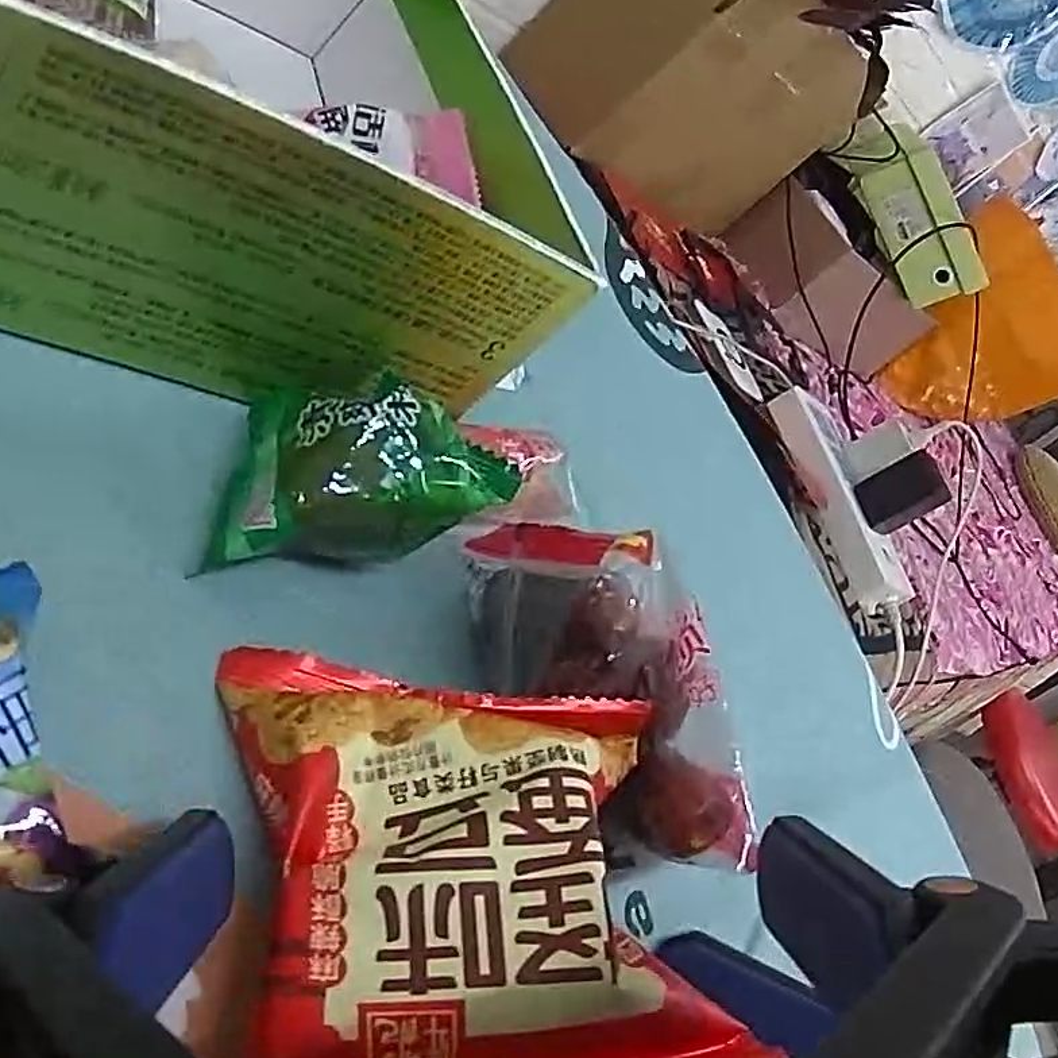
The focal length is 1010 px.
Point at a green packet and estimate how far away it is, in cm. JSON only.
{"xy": [365, 478], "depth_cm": 18.1}
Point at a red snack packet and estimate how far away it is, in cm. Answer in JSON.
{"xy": [447, 958], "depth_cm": 13.5}
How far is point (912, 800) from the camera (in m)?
0.354
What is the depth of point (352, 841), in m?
0.143
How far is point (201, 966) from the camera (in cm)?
13.6
